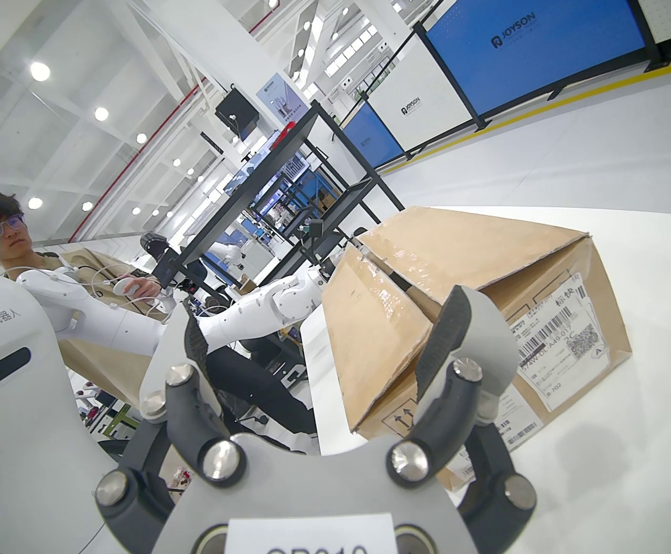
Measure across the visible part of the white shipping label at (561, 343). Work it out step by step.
True span ≈ 8.1 cm
Opposite edges: (521, 375), (595, 317)
Span in the image = √((595 - 521)² + (375 - 317)²) = 94 px
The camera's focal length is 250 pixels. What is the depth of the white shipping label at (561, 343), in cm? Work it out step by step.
Depth = focal length · true span / span in the image = 250 · 8.1 / 94 = 21.5 cm
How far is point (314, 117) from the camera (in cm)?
89.7
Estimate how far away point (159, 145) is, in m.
4.687
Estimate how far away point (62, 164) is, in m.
3.717
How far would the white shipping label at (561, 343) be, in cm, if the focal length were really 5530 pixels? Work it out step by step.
Depth = focal length · true span / span in the image = 5530 · 8.1 / 94 = 476.5 cm
